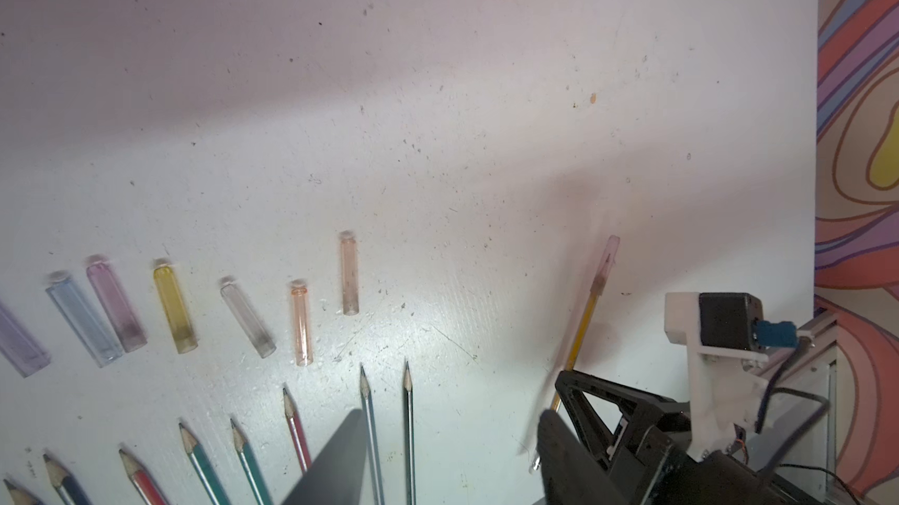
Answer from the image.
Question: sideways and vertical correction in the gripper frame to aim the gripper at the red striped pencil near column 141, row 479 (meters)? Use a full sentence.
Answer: The sideways and vertical offset from the gripper's axis to the red striped pencil near column 141, row 479 is 0.184 meters to the left and 0.128 meters down.

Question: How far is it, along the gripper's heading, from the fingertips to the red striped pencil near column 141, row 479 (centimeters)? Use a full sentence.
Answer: The remaining forward travel before the fingers are even with the red striped pencil near column 141, row 479 is 6.1 centimeters.

